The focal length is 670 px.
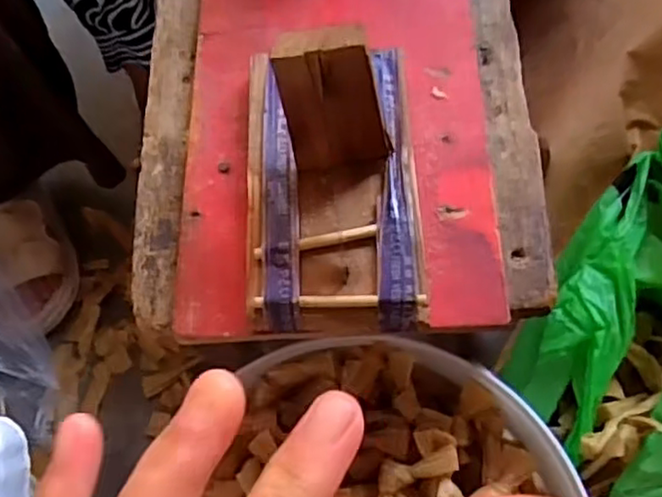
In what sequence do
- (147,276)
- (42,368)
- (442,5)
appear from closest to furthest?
(147,276) → (442,5) → (42,368)

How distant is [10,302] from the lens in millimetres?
742

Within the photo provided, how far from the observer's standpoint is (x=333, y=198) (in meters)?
0.340

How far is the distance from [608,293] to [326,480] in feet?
1.362

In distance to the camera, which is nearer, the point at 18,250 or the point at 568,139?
the point at 568,139

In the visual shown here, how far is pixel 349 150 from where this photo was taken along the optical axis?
33.3 cm

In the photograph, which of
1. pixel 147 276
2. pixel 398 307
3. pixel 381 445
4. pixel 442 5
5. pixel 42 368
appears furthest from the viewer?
pixel 42 368

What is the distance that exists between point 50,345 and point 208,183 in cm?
50.1

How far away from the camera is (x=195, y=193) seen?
36.8cm

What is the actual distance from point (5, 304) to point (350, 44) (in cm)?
60.2

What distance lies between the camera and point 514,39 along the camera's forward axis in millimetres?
405

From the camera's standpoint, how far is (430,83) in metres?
0.384

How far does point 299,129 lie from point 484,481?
26.9 centimetres

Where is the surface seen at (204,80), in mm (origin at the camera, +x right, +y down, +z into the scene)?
(-76, -101, 398)

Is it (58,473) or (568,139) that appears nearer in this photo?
(58,473)

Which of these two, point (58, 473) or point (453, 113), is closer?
point (58, 473)

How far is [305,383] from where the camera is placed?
0.471 m

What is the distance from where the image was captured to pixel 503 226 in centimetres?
35.8

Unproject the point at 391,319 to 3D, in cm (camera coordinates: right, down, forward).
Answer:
(2.8, 3.3, 31.4)

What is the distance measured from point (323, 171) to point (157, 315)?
11.6cm

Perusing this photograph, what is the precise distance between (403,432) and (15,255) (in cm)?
51.8

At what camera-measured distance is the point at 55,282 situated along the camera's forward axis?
30.95 inches

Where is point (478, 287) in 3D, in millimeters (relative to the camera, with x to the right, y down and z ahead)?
(74, 20, 336)
